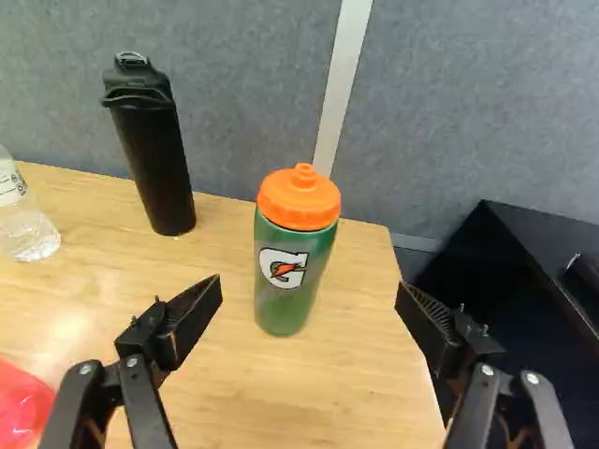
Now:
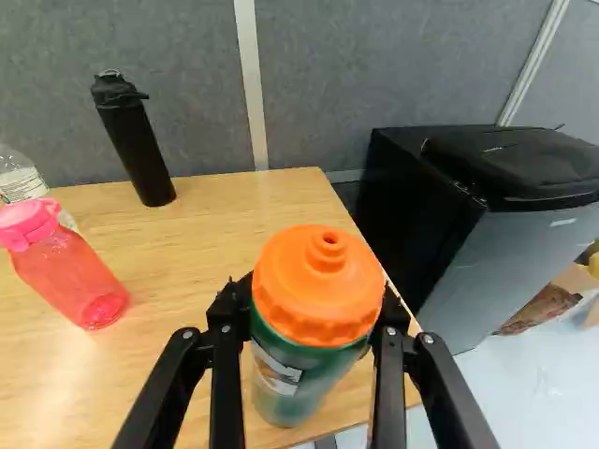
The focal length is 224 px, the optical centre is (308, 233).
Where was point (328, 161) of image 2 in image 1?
[400, 221]
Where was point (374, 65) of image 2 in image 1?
[519, 118]
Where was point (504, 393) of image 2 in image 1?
out of view
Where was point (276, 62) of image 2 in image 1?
[378, 83]
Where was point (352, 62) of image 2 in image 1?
[488, 106]
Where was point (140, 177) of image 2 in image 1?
[154, 198]
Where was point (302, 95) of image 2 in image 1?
[398, 135]
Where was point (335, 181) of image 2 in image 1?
[400, 245]
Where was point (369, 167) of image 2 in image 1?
[452, 242]
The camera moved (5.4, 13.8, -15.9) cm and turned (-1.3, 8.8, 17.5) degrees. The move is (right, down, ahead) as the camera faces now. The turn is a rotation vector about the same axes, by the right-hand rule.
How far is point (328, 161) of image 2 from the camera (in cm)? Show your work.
In image 1: (400, 221)
Lens distortion: small
Corrected for the turn = (400, 221) rotated by (1.3, -8.8, -17.5) degrees = (354, 196)
Parallax in y = 196 − 161 = 35 px
Pixels from centre = 196 − 233 = -37 px
Depth = (focal length × move down − pixels from centre × move ahead) ÷ parallax = (224 × 13.8 − (-37) × (-15.9)) ÷ 35 = (3091.2 − 588.3) ÷ 35 = 2502.9 ÷ 35 = 71.5 cm
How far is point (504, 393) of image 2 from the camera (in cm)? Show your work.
In image 1: out of view, so can't triangulate
Depth ≈ 82.2 cm
